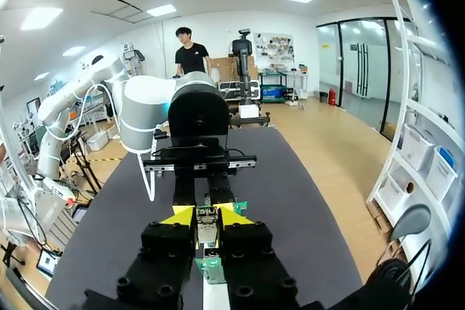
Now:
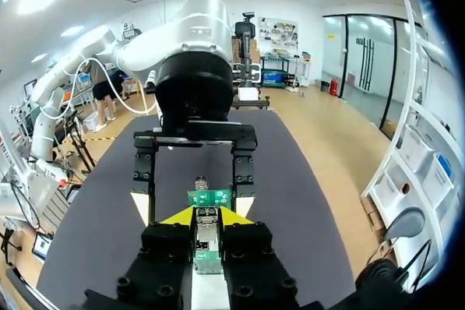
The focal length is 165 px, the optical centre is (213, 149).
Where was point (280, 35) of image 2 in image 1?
[276, 50]
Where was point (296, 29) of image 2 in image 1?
[291, 43]
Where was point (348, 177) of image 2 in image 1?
[352, 184]
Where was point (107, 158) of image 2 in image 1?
[113, 178]
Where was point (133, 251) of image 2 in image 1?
hidden
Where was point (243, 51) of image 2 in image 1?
[241, 68]
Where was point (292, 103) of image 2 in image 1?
[292, 117]
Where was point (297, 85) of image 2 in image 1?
[296, 98]
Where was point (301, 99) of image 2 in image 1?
[300, 112]
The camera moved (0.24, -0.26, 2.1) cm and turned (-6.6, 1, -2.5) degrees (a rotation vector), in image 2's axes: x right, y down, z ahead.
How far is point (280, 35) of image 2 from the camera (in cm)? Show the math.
Match in image 1: (276, 50)
Lens distortion: too large to triangulate
Depth: about 313.3 cm
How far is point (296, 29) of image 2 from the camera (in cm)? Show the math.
Match in image 1: (291, 43)
Lens distortion: too large to triangulate
Depth: about 297.7 cm
